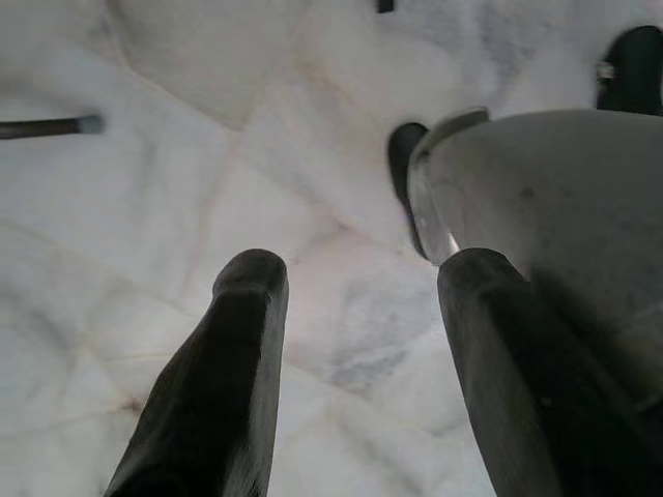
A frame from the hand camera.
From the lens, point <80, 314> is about 65 centimetres away.
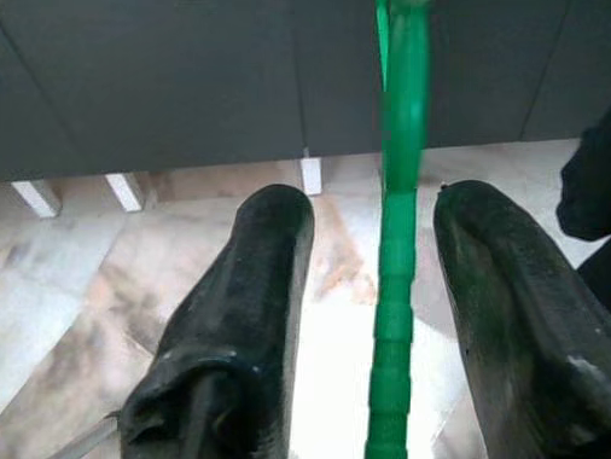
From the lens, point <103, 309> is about 99 centimetres away.
